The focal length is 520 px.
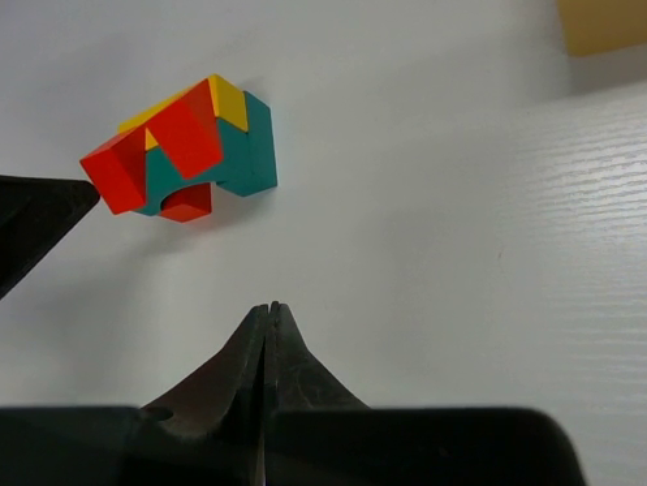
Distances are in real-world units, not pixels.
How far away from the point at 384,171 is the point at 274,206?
0.066 m

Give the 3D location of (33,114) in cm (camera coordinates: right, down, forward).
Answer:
(-25.4, -11.3, 43.3)

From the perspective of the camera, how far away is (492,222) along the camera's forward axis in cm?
22.9

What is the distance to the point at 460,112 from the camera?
0.806 feet

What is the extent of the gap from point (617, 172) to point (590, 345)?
0.069 m

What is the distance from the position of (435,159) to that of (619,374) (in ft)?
0.383

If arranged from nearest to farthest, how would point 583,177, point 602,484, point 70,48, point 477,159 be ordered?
1. point 602,484
2. point 583,177
3. point 477,159
4. point 70,48

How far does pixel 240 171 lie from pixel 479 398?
0.155m

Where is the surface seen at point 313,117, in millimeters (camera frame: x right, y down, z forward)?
(-6, -69, 286)

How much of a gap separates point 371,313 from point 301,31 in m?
0.170

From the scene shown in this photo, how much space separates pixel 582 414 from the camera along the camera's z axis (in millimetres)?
199

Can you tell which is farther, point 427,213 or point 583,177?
point 427,213

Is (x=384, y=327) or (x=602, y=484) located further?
(x=384, y=327)

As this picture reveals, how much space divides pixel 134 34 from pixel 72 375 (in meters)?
0.255

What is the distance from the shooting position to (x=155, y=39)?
0.367 meters

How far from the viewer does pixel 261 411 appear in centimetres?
8.0

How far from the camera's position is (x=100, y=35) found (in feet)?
1.324

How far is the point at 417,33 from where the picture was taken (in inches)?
10.42

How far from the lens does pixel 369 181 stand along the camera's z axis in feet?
0.860

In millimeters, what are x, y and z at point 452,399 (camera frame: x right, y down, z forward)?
(55, 67, 222)

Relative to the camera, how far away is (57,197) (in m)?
0.254

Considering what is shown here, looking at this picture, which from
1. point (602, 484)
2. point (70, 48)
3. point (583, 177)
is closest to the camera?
point (602, 484)

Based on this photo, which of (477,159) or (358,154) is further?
(358,154)
